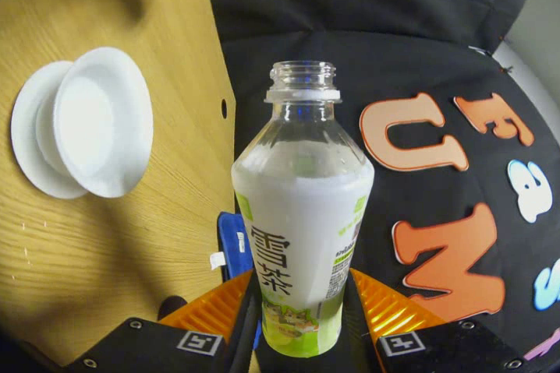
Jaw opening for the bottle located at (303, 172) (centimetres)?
Probably around 4.8 centimetres.
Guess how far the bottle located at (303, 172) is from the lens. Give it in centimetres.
I'd estimate 8.2 centimetres.
